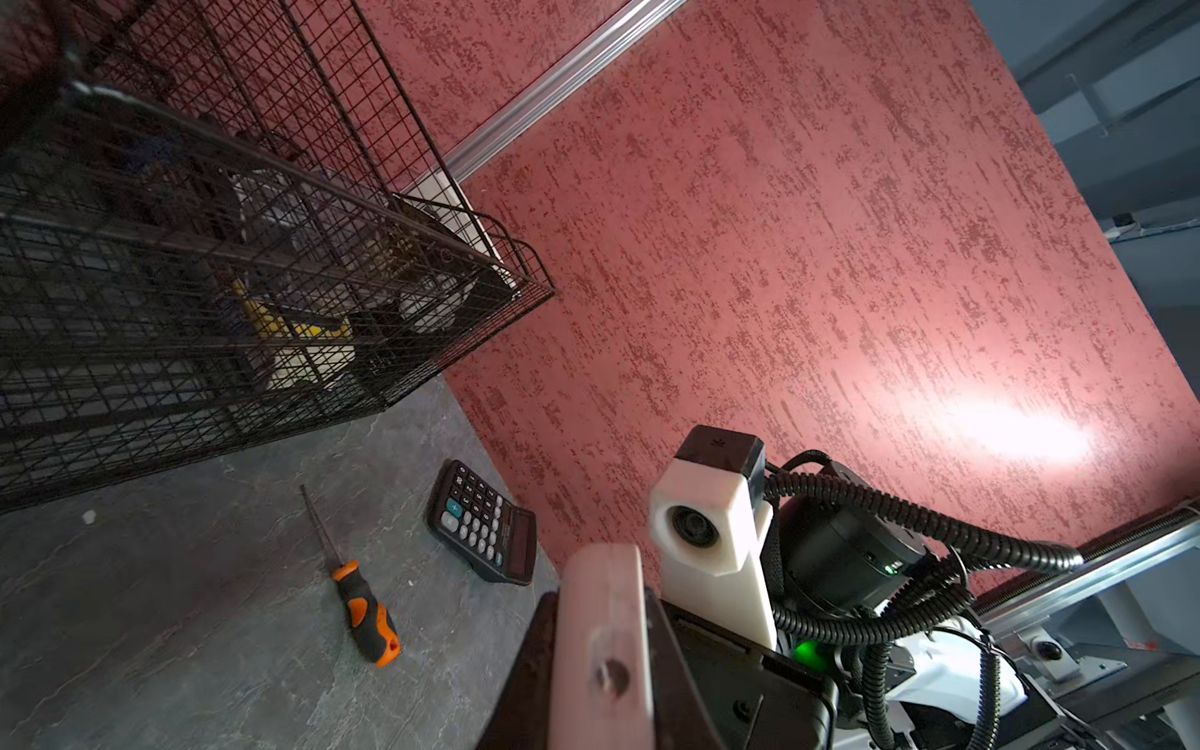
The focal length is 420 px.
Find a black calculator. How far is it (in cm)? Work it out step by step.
Location: (489, 529)
Opposite edges: (434, 493), (534, 564)
Apparent size = sqrt((534 - 434)^2 + (564 - 493)^2) = 123 px
Real size ≈ 15.4 cm
Distance = focal length * real size / apparent size = 420 * 15.4 / 123 = 52.6 cm
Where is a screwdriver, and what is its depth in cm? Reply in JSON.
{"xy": [372, 629], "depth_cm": 32.8}
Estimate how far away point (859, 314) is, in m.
0.654
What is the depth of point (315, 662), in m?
0.301
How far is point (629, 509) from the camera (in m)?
0.727
